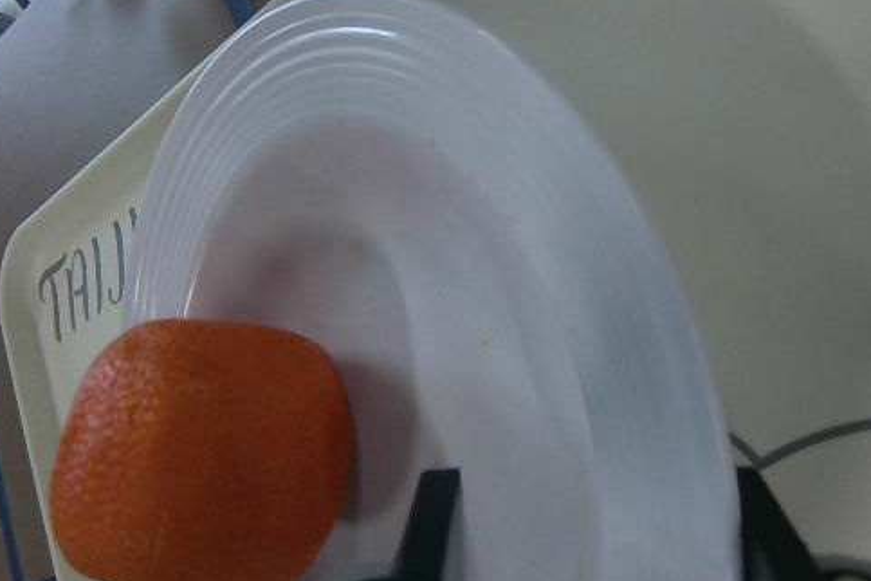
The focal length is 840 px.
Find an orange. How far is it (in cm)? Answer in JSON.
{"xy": [206, 451], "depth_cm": 19.7}
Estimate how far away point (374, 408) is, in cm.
23.6
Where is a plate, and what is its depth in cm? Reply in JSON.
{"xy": [374, 186], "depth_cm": 22.1}
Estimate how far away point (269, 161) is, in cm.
22.4
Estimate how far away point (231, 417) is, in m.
0.204
